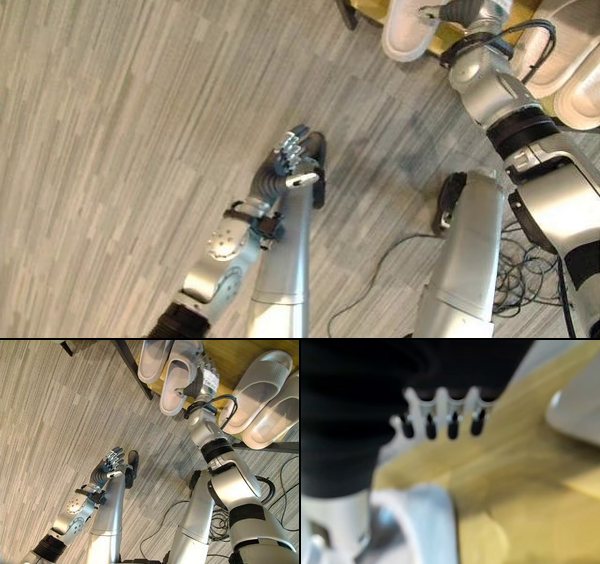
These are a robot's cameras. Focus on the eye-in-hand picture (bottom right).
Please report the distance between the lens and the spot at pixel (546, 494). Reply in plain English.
About 0.168 m from the camera.
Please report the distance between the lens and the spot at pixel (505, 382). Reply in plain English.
About 0.087 m from the camera.
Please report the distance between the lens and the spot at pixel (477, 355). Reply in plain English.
About 0.067 m from the camera.
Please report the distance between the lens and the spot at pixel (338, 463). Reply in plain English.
About 0.066 m from the camera.
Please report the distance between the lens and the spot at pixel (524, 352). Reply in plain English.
About 0.071 m from the camera.
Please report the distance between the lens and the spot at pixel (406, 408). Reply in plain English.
About 0.070 m from the camera.
